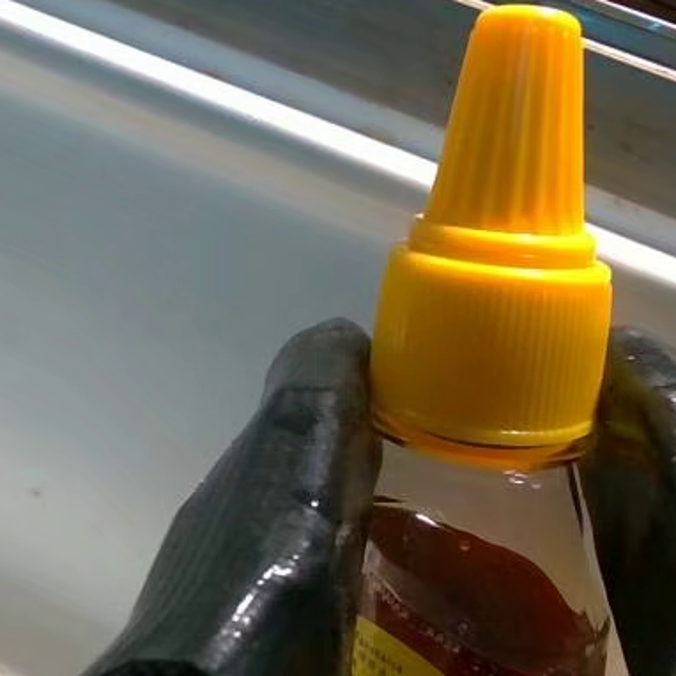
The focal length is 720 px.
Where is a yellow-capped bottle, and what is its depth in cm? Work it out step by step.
Pixel: (483, 613)
Edges: (372, 371), (598, 387)
Span in pixels = √((598 − 372)² + (387 − 371)²) = 227 px
Actual span ≈ 2.5 cm
Distance = focal length × actual span / span in pixels = 720 × 2.5 / 227 = 7.9 cm
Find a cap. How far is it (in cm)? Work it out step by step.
Pixel: (496, 291)
Edges: (475, 443), (537, 7)
Span in pixels = √((537 − 475)² + (443 − 7)²) = 440 px
Actual span ≈ 4.5 cm
Distance = focal length × actual span / span in pixels = 720 × 4.5 / 440 = 7.4 cm
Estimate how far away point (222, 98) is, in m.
0.157
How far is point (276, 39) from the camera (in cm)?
16.2
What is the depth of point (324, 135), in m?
0.155
